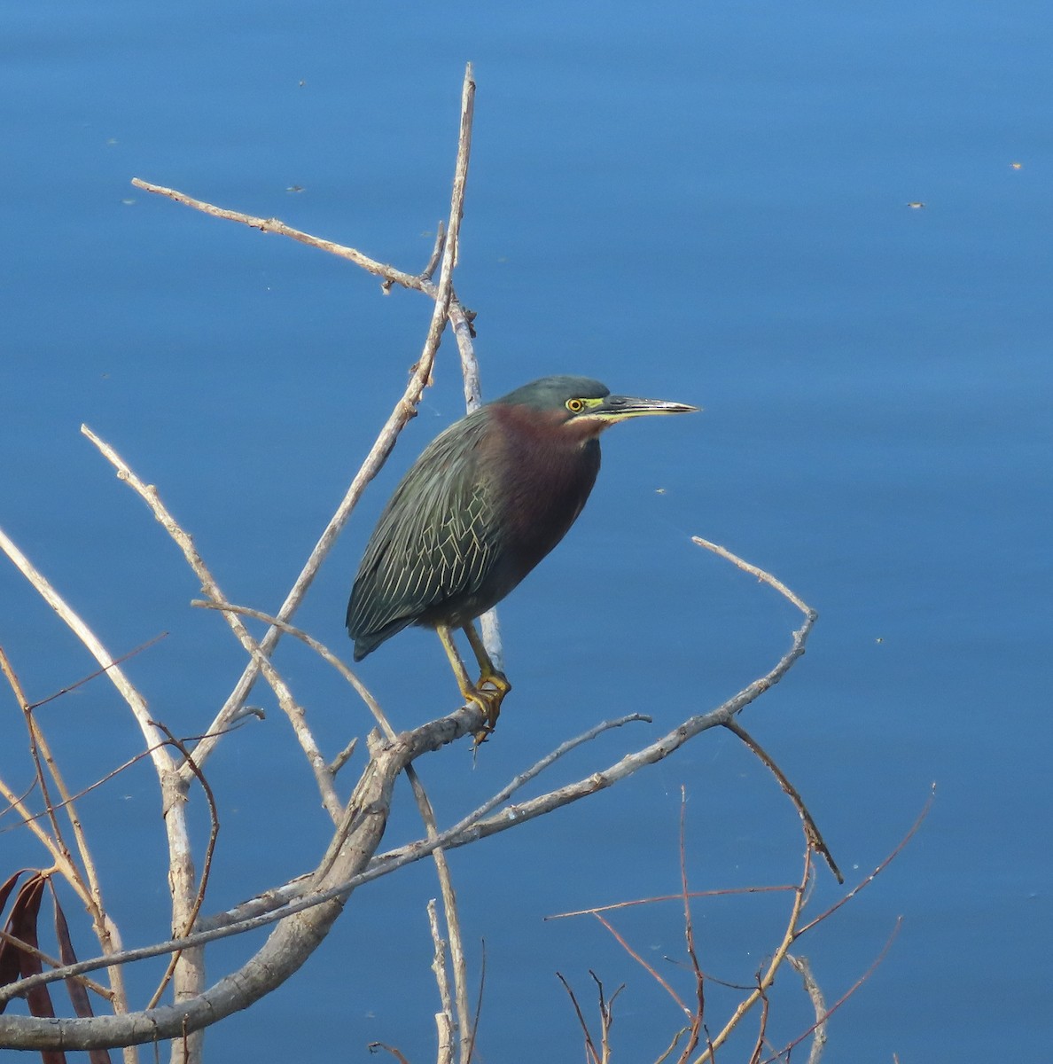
What's the grasp width for the green heron? Use feet. Answer: 0.3 ft
From where the camera stands, is the thin twig seen at [234, 626] or the green heron closer? Answer: the thin twig
What is the true 3D distance from the thin twig seen at [234, 626] to the green heron seen at [484, 517]? Use feet. Answer: 1.1 ft
Estimate the actual length of the thin twig seen at [234, 626]. Use feet. Answer: 0.8 ft
